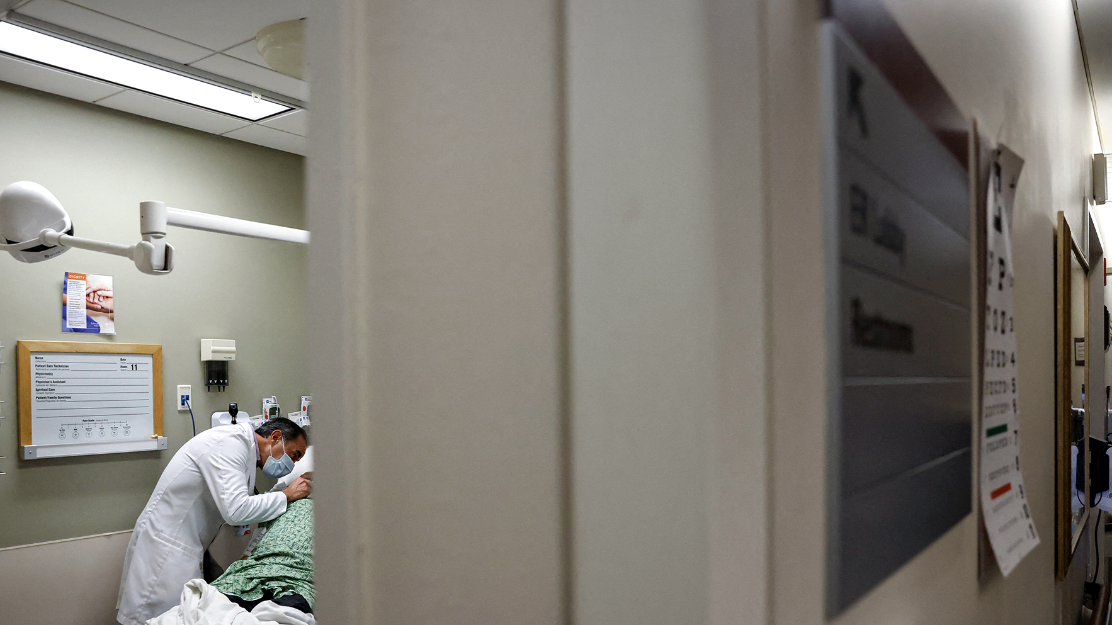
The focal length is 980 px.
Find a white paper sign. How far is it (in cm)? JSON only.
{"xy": [1002, 381], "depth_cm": 138.9}
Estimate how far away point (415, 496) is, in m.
0.888
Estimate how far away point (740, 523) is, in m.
0.792
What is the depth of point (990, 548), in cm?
134.6
